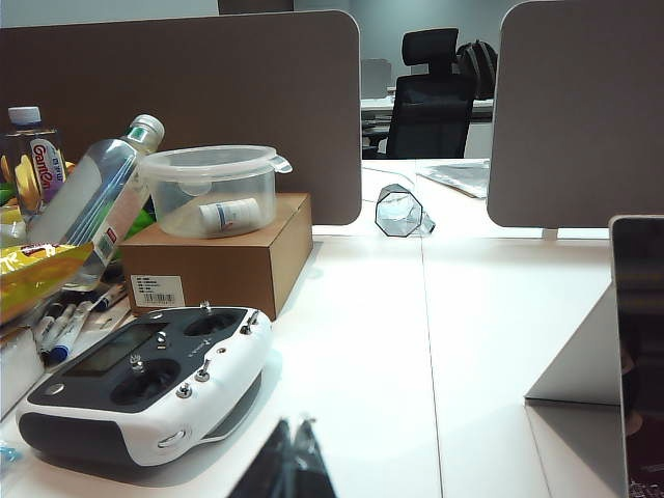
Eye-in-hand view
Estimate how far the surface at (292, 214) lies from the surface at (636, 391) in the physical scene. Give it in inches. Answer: roughly 16.4in
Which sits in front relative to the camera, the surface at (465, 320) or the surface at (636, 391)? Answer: the surface at (636, 391)
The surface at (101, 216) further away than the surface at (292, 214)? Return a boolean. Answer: false
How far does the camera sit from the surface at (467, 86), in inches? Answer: roughly 108.1in
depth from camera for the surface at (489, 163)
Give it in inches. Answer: roughly 27.5in
